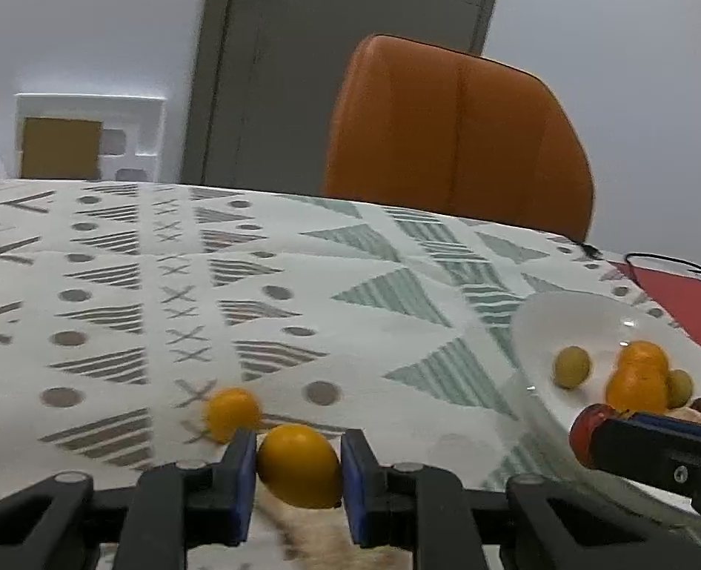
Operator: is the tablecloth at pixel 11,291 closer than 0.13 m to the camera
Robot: No
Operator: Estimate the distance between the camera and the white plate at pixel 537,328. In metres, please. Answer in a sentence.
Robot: The white plate at pixel 537,328 appears at a camera distance of 0.332 m.
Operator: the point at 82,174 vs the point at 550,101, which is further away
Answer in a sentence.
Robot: Between the point at 82,174 and the point at 550,101, the more distant from the lens is the point at 82,174.
